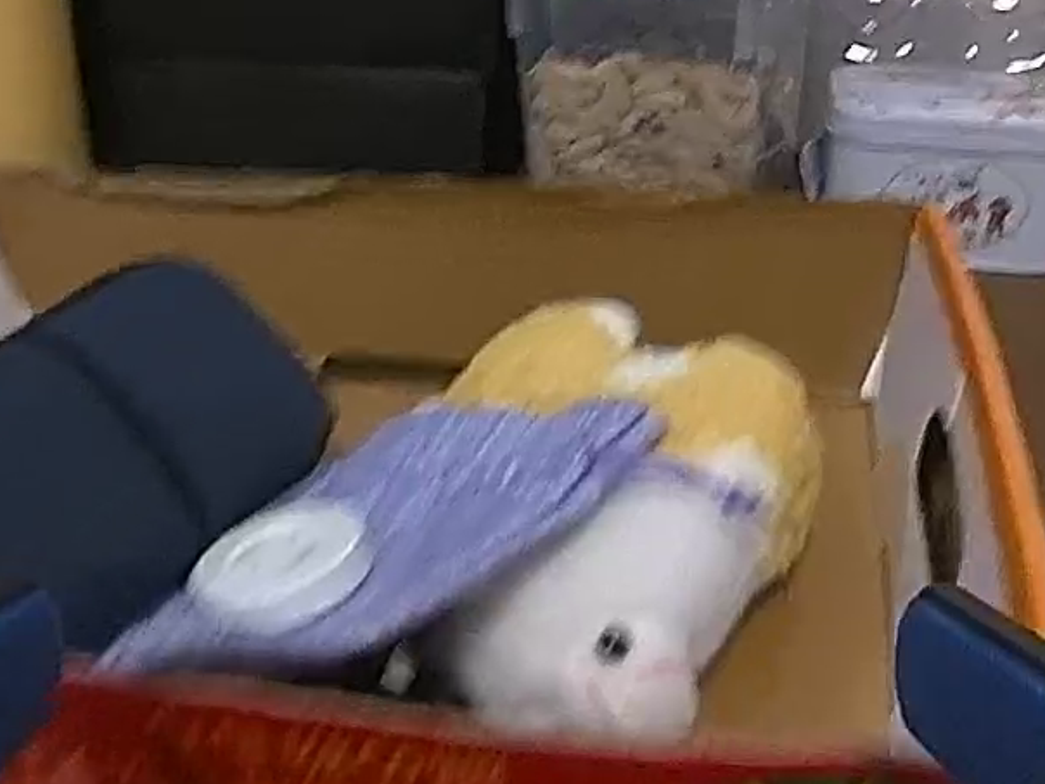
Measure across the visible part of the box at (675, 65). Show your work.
Actual span: about 11.8 cm
Edge pixels: (515, 54), (802, 75)
Apparent span = sqrt((802 - 515)^2 + (75 - 54)^2) = 288 px
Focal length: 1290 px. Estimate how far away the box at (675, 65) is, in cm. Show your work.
Distance = focal length * actual span / apparent span = 1290 * 11.8 / 288 = 52.9 cm
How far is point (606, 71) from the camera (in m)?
0.510
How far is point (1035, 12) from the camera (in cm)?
53.0
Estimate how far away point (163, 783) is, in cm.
20.6
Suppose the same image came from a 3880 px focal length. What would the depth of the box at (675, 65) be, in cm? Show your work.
Distance = focal length * actual span / apparent span = 3880 * 11.8 / 288 = 159.0 cm
